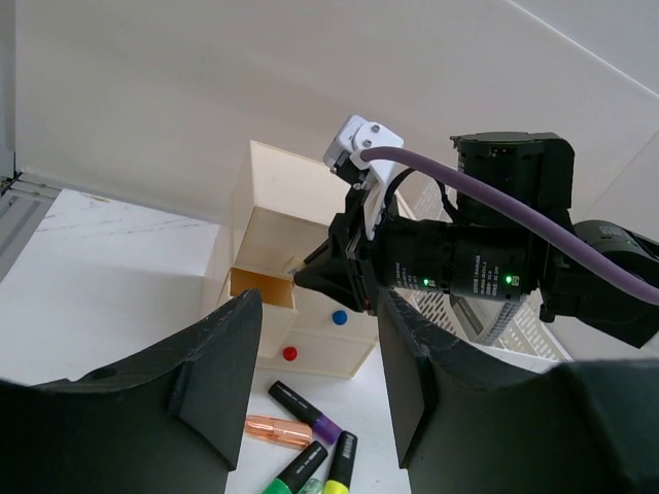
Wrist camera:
Would a sideways shift to the camera's left take the gripper toward or away from the red knob located at (289, 352)?
Toward
Is the orange highlighter located at (278, 431) in the direction the gripper goes when it moves left in the camera image?
Yes
If the picture were mirrored top-to-bottom, would the orange highlighter located at (278, 431) then sit nearer the bottom edge than the red knob located at (289, 352)?
No
